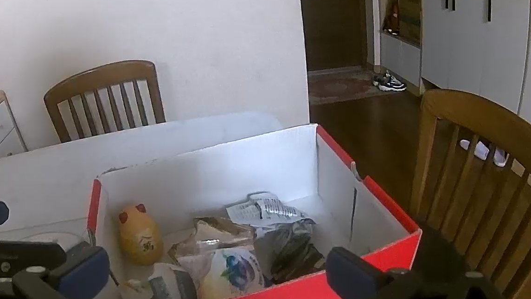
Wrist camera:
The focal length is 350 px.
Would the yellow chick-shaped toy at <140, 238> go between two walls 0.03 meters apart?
No.

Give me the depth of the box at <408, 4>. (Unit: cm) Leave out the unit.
212.2

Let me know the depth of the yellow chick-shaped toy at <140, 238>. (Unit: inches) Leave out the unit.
14.8

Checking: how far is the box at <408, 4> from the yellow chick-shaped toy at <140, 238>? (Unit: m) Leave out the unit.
2.673

